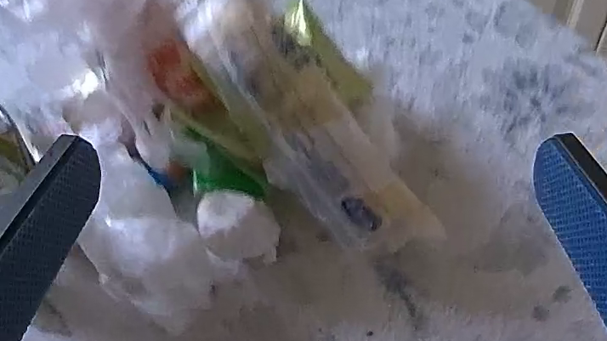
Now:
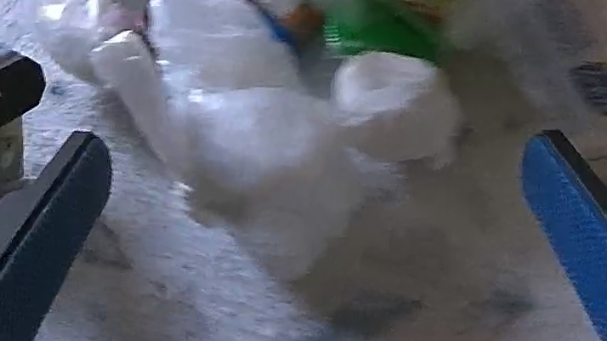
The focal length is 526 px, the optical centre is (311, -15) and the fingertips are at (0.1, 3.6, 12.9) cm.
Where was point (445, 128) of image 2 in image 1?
[269, 238]
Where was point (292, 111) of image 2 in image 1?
[166, 229]
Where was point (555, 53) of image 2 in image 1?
[325, 193]
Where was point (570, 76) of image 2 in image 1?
[339, 207]
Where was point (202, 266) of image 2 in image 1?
[118, 330]
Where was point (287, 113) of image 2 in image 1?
[164, 230]
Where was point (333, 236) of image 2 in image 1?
[200, 308]
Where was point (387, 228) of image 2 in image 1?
[237, 302]
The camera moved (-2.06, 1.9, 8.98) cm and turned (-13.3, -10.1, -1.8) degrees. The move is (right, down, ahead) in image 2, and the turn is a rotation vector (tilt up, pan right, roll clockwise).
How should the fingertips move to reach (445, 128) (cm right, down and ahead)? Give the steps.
In image 1: (269, 238)
Lens distortion: too large to triangulate
Depth ≈ 14.4 cm
Right of the camera ≈ 3.8 cm
Down from the camera ≈ 4.1 cm
Offset = (right, down, depth) − fingertips = (3.8, 4.1, 14.4) − (0.1, 3.6, 12.9) = (3.7, 0.5, 1.5) cm
Between the fingers? maybe
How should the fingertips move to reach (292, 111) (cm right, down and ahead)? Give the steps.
In image 1: (166, 229)
Lens distortion: too large to triangulate
Depth ≈ 13.1 cm
Right of the camera = (x − centre x) × depth / focal length = (292 − 311) × 13.1 / 526 = -0.5 cm
Down from the camera = (y − centre y) × depth / focal length = (111 − (-15)) × 13.1 / 526 = 3.1 cm
Offset = (right, down, depth) − fingertips = (-0.5, 3.1, 13.1) − (0.1, 3.6, 12.9) = (-0.6, -0.5, 0.2) cm
Between the fingers? yes
